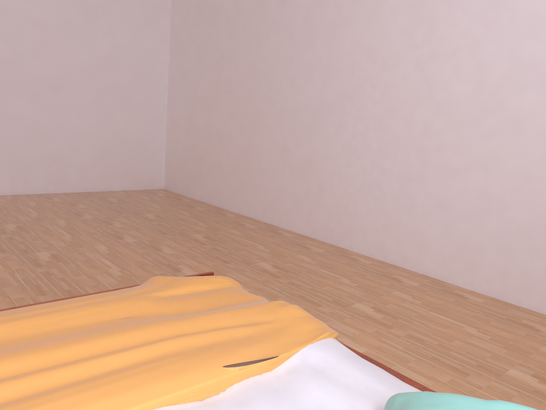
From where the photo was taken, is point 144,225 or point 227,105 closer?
point 144,225

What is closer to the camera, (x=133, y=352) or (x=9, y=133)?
(x=133, y=352)

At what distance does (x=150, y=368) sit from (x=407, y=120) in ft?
8.56

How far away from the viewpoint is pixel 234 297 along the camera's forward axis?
1654 mm

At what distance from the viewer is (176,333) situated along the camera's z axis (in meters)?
1.33

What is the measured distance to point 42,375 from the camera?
1.05 meters

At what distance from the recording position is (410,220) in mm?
3248

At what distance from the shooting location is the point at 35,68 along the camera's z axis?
4.62m

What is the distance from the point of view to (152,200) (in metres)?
5.01

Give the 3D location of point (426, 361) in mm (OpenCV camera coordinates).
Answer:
(644, 657, 1986)

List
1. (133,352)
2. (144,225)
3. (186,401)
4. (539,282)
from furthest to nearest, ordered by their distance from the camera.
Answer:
(144,225)
(539,282)
(133,352)
(186,401)

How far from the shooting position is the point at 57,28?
469 centimetres

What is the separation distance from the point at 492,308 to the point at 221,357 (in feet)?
6.61

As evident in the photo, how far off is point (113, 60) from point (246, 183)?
6.77ft

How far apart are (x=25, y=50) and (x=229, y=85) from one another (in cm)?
197

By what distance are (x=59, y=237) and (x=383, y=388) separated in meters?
2.83

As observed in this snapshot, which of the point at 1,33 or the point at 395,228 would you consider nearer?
the point at 395,228

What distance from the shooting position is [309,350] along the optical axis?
133 centimetres

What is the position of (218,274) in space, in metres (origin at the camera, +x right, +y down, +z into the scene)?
(-0.33, 0.42, 2.85)

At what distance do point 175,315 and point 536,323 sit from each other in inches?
79.0

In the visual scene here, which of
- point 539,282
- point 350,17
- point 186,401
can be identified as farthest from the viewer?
point 350,17

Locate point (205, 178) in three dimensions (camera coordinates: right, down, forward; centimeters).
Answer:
(-73, -28, 510)

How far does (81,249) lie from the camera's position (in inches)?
123
